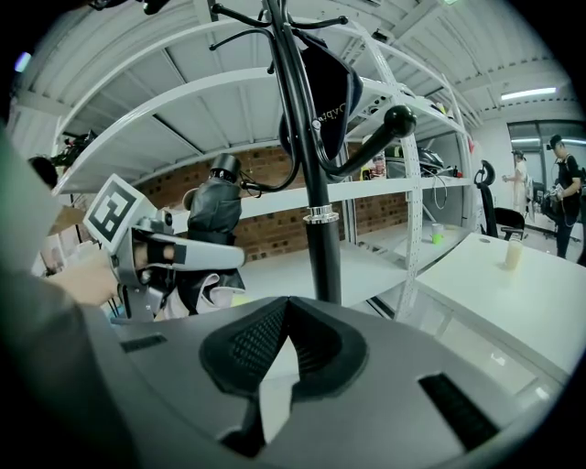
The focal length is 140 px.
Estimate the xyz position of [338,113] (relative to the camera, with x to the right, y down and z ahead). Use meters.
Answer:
(0.081, -0.208, 0.194)

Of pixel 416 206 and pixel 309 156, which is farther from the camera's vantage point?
pixel 416 206

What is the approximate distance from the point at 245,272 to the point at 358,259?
0.721 metres

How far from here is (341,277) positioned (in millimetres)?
653

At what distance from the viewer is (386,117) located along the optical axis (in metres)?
0.065

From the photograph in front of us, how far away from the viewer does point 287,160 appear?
97.9 cm

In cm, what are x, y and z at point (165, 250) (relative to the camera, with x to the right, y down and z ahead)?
(-12.5, 1.9, 10.7)

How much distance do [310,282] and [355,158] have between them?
643mm

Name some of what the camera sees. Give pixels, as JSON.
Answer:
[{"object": "pole", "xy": [317, 166]}]

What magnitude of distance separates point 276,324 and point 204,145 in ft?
3.277

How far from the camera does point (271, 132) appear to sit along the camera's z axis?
76.2 centimetres

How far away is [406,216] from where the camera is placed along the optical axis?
1293 millimetres

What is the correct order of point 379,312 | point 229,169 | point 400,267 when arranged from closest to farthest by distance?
point 229,169 < point 400,267 < point 379,312

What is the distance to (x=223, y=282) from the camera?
0.432 feet

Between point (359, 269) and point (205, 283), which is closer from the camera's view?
point (205, 283)

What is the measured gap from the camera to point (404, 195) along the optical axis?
124.1cm

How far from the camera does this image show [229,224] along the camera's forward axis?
0.513ft

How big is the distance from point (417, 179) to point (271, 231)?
95.4 cm
